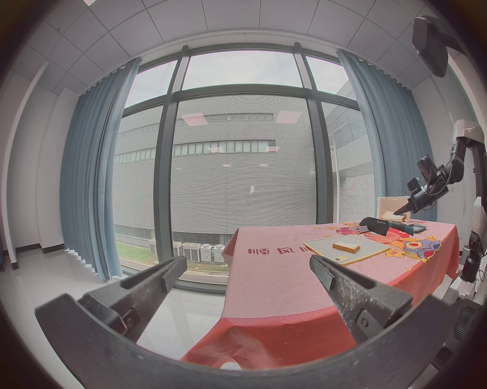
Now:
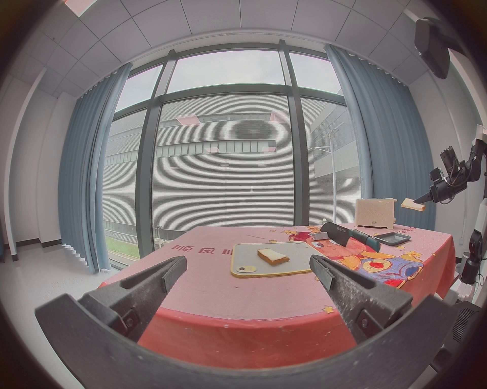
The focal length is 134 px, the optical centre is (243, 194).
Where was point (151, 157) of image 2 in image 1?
[168, 156]
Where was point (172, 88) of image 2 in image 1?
[186, 85]
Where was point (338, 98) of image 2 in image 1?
[349, 101]
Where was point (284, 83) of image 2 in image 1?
[300, 85]
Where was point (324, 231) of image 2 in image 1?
[363, 225]
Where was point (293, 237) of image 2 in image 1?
[340, 232]
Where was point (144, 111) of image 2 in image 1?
[156, 108]
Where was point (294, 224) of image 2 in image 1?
[318, 222]
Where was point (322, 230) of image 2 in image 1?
[361, 224]
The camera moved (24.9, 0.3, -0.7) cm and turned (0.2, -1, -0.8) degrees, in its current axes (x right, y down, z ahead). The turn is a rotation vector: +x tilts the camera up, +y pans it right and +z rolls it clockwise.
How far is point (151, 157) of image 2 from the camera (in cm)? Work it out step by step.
Match in image 1: (168, 156)
Lens distortion: too large to triangulate
Depth ≈ 116.8 cm
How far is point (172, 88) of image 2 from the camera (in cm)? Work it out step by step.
Match in image 1: (186, 85)
Lens distortion: too large to triangulate
Depth ≈ 119.7 cm
